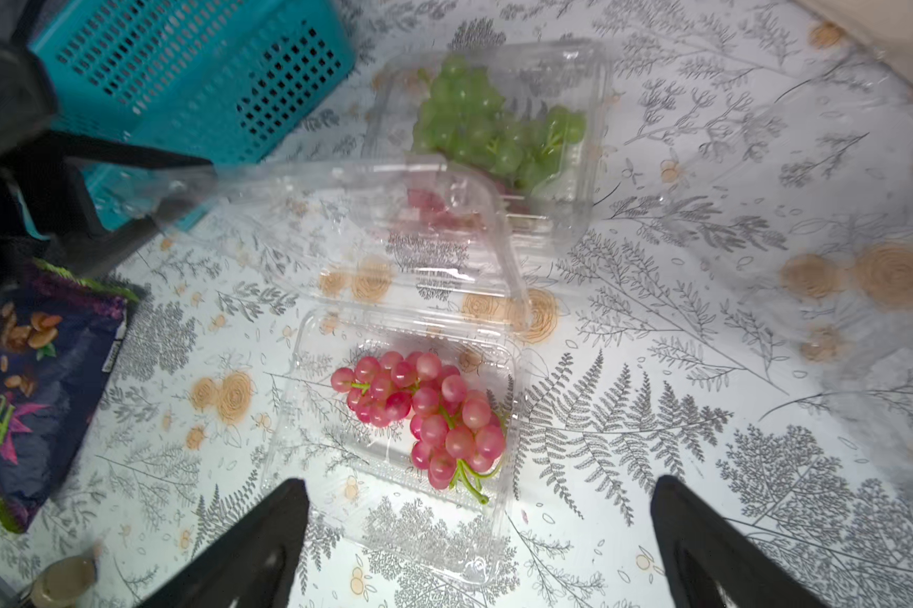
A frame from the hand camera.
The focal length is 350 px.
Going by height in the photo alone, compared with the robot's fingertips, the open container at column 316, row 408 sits higher.
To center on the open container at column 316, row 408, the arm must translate left.
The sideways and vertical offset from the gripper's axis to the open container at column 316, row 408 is 14 centimeters left and 13 centimeters down.
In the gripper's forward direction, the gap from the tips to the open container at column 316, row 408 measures 17 centimeters.
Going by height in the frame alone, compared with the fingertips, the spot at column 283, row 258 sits higher.
